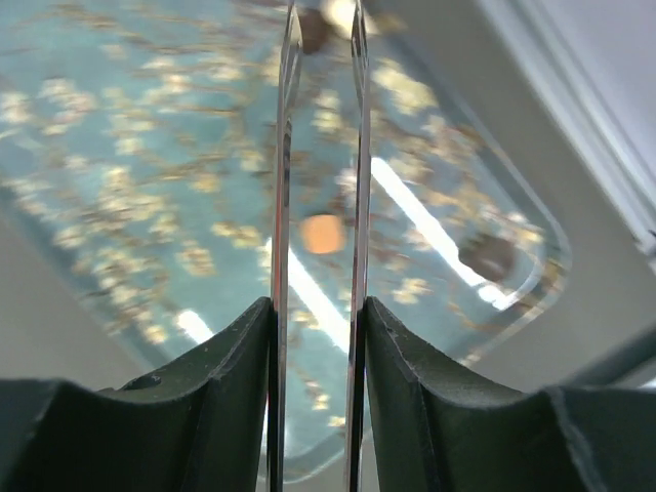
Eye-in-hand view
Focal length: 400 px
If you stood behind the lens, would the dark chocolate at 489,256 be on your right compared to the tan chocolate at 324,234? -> yes
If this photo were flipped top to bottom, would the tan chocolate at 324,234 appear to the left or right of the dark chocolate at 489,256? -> left
